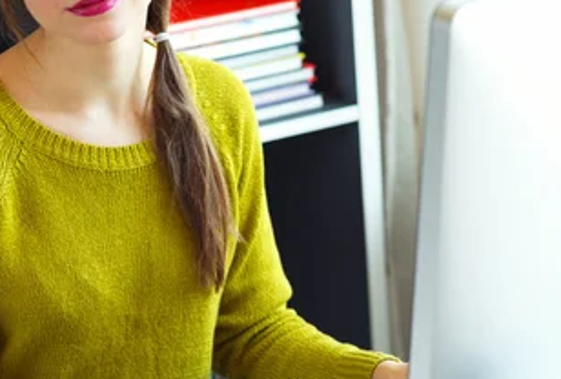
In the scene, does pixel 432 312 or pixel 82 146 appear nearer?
pixel 432 312

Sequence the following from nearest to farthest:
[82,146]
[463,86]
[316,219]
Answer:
[463,86] < [82,146] < [316,219]

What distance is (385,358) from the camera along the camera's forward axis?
1.53 m

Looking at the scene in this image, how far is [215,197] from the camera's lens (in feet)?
5.27

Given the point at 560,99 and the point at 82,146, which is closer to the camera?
the point at 560,99

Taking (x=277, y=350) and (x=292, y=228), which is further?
(x=292, y=228)

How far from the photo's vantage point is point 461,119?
100cm

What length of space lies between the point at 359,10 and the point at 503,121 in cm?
136

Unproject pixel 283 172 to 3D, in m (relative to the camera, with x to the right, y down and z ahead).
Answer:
(0.00, -0.03, 2.65)

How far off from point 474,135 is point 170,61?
26.8 inches

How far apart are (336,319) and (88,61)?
115cm

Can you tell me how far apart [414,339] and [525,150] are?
0.47 ft

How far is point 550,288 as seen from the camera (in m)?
1.09

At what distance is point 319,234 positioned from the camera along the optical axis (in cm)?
260

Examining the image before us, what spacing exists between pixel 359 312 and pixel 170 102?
1.01 metres

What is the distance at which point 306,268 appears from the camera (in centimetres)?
267

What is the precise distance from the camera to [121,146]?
1587 millimetres

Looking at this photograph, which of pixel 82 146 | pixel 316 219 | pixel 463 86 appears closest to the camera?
pixel 463 86

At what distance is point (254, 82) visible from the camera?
2358 millimetres

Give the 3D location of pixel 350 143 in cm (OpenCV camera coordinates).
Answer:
(11, -7, 246)

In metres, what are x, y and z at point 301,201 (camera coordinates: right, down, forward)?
(0.03, 0.02, 2.62)

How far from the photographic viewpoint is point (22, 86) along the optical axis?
1.58 metres

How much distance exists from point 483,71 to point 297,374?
682mm
